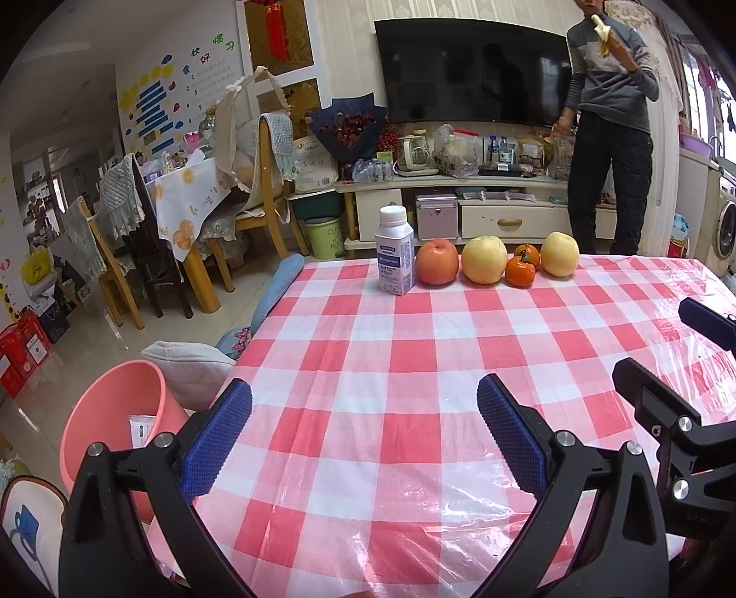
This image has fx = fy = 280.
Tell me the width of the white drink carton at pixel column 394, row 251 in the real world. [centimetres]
around 5.7cm
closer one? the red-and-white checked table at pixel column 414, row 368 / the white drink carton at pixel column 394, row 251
the red-and-white checked table
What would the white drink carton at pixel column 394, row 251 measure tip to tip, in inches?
around 5.5in
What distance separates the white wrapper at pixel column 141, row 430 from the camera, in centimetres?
around 30.1cm
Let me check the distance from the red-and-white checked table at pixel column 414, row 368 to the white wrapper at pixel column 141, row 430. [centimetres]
around 42.2cm
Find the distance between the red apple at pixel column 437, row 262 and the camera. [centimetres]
around 42.6cm
